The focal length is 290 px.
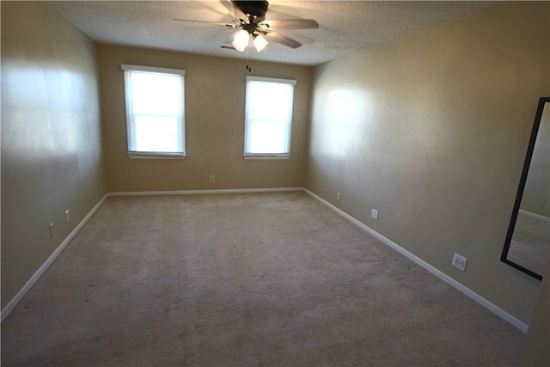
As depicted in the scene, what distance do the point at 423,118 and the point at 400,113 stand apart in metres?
0.34

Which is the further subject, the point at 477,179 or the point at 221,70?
the point at 221,70

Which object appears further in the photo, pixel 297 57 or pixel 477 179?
pixel 297 57

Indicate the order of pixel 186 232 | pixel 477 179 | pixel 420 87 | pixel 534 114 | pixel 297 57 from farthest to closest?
1. pixel 297 57
2. pixel 186 232
3. pixel 420 87
4. pixel 477 179
5. pixel 534 114

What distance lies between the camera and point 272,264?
295 cm

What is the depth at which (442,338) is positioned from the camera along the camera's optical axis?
80.7 inches

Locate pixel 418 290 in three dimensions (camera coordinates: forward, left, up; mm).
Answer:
(2613, -1282, -957)

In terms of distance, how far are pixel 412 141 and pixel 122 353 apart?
3168 mm

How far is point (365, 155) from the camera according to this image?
398 cm

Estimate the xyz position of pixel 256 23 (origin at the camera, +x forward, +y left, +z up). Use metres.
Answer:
(2.53, 0.16, 1.38)

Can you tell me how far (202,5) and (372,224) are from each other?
3.13 meters

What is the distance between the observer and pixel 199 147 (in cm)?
520

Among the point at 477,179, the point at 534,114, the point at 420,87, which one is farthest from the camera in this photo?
the point at 420,87

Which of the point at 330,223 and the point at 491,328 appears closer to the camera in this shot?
the point at 491,328

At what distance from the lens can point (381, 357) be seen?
1846 mm

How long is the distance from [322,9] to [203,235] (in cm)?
269

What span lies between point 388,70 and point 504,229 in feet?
7.07

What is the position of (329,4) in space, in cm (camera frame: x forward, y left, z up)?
(246, -46, 150)

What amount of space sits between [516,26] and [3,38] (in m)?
3.67

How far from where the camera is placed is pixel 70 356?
174 centimetres

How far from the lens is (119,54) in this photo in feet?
14.8

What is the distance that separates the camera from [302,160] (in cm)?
584

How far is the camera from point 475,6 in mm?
2375
